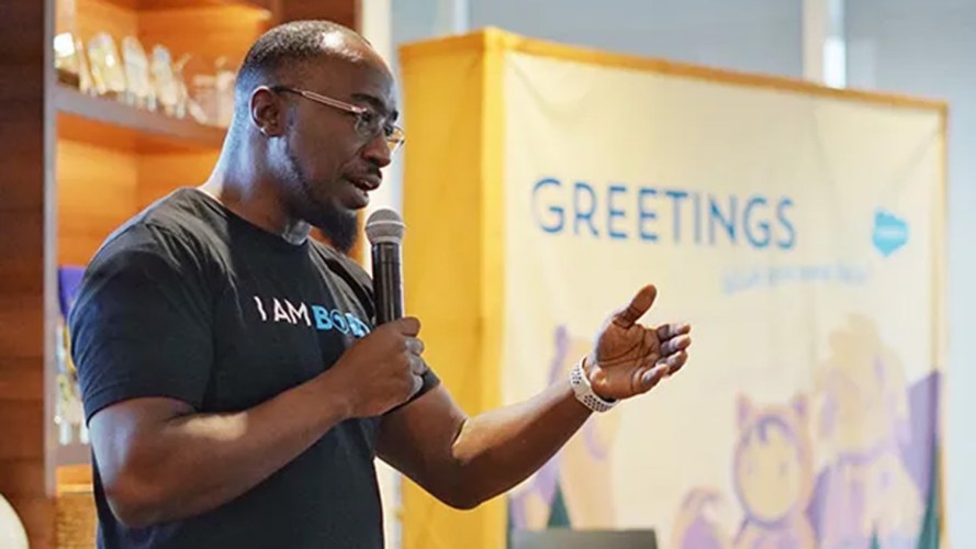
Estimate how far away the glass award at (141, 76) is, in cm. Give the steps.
Endpoints: (133, 36), (141, 107)
Actual span ≈ 15.1 cm
Span in the image = √((141 − 133)² + (107 − 36)²) = 71 px
Focal length ≈ 2810 px
Distance = focal length × actual span / span in the image = 2810 × 15.1 / 71 = 597.6 cm
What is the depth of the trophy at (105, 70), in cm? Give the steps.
Endpoints: (101, 32), (119, 100)
Actual span ≈ 14.2 cm
Span in the image = √((119 − 101)² + (100 − 32)²) = 70 px
Distance = focal length × actual span / span in the image = 2810 × 14.2 / 70 = 570.0 cm
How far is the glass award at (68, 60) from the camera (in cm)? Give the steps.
Endpoints: (64, 32), (68, 85)
Actual span ≈ 10.1 cm
Span in the image = √((68 − 64)² + (85 − 32)²) = 53 px
Distance = focal length × actual span / span in the image = 2810 × 10.1 / 53 = 535.5 cm
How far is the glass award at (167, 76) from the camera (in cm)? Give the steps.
Endpoints: (156, 44), (174, 116)
Actual span ≈ 16.2 cm
Span in the image = √((174 − 156)² + (116 − 44)²) = 74 px
Distance = focal length × actual span / span in the image = 2810 × 16.2 / 74 = 615.2 cm
